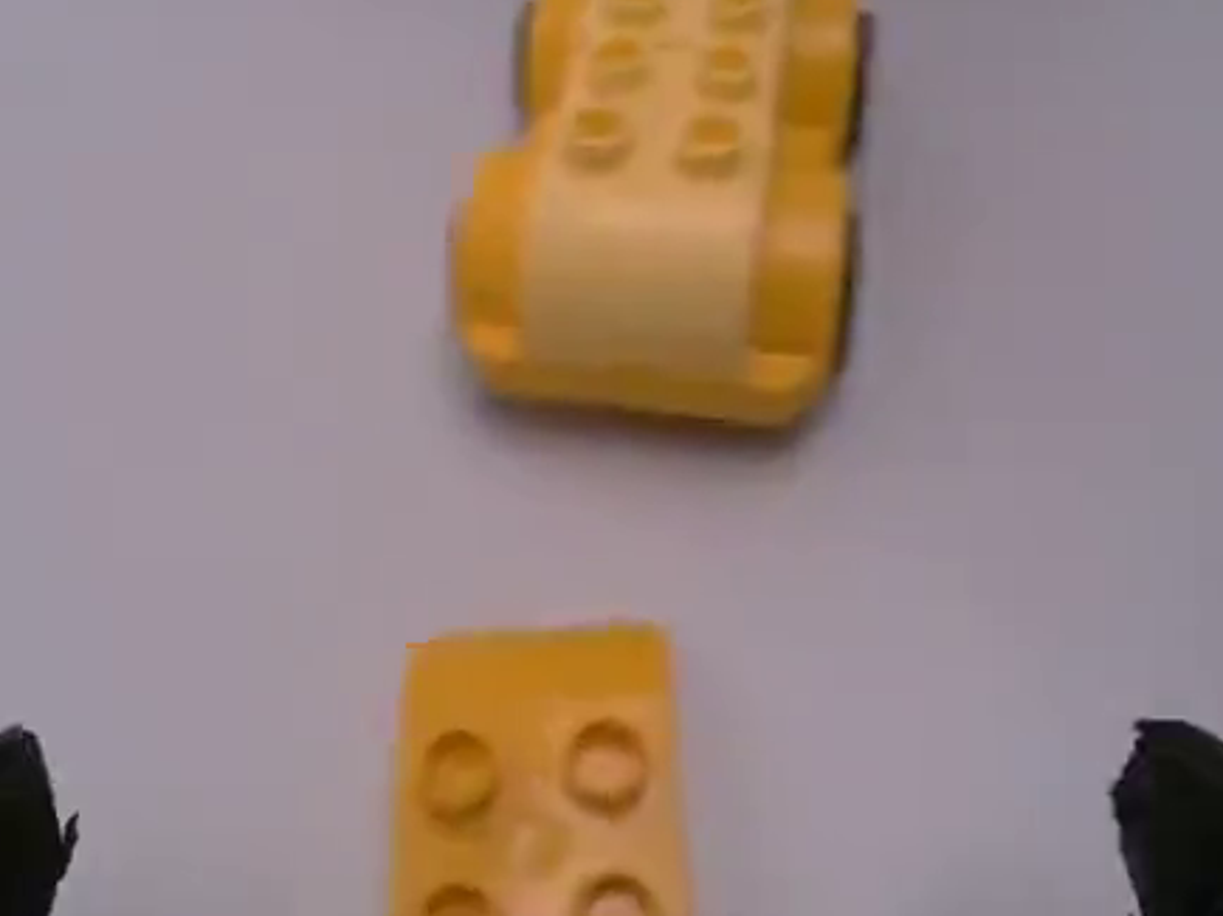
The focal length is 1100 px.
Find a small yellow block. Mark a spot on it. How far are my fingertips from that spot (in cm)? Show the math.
Where the fingertips would meet: pixel (593, 787), depth ~ 9.5 cm
Small yellow block: pixel (539, 844), depth ~ 11.7 cm
Ahead = object depth - fingertip depth = 11.7 - 9.5 = 2.2 cm
Right of the fingertips ~ -0.6 cm
Down from the fingertips ~ 1.4 cm
Straight-line distance = sqrt(ahead**2 + right**2 + down**2) = sqrt(2.2**2 + (-0.6)**2 + 1.4**2) = 2.7 cm
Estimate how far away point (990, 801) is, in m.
0.137
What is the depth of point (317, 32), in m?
0.239
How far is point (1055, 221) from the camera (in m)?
0.195
